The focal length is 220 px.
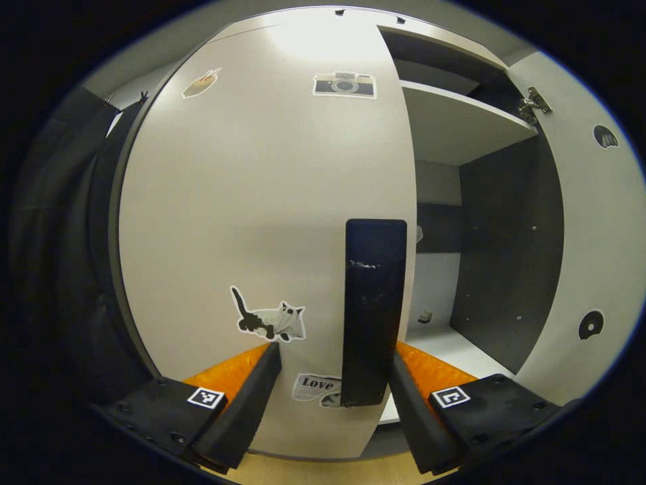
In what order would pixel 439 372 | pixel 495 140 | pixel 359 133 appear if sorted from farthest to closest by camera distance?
pixel 495 140
pixel 359 133
pixel 439 372

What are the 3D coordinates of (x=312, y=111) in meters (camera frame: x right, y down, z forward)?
(-0.008, -0.104, 0.125)

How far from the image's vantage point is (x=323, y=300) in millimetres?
132

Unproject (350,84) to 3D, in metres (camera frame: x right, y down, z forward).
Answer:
(0.020, -0.137, 0.122)

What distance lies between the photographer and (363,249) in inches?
3.68

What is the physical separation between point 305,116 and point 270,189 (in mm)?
65

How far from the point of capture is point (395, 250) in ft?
0.30

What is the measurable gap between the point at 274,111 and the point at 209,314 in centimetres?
17.5

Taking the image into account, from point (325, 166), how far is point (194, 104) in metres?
0.15

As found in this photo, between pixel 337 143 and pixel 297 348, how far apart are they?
160 millimetres

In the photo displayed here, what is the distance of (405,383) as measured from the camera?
7.9 centimetres

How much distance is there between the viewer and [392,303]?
0.311ft

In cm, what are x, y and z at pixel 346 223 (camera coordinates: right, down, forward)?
(1.1, -1.0, 9.4)

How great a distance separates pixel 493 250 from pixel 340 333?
34.6 centimetres

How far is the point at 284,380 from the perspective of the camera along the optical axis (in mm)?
138

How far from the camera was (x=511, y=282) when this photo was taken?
0.803 feet

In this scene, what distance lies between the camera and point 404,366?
9.4 cm

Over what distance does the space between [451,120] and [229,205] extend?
29.4 cm

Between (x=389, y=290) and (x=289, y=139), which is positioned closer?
(x=389, y=290)

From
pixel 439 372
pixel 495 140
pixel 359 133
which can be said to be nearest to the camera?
pixel 439 372

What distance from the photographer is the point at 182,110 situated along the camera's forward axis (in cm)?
12.9

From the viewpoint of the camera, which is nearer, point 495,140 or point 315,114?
point 315,114

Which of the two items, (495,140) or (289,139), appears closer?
(289,139)
